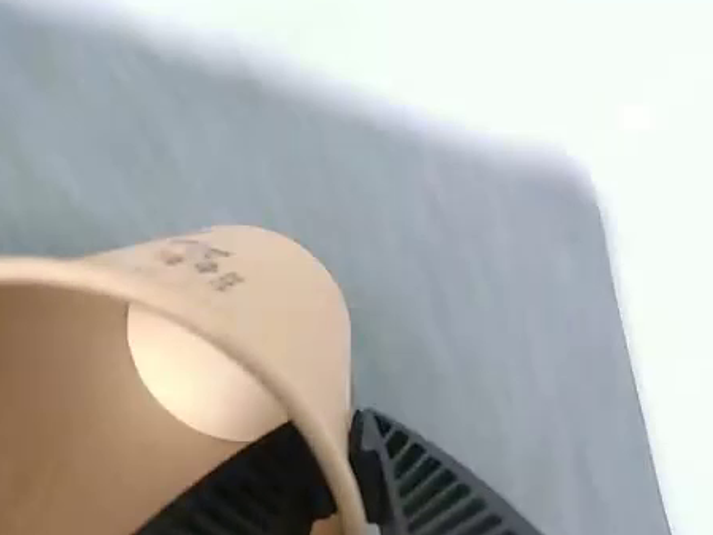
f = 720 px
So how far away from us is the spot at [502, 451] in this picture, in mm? Approximately 470 mm.
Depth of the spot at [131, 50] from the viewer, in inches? I'd estimate 18.7 in.
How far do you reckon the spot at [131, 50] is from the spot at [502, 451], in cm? That's roughly 35.5 cm.
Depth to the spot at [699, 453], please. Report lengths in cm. Its depth is about 53.8 cm.
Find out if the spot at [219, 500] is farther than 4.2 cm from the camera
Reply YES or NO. YES
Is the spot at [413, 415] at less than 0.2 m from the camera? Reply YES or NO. NO
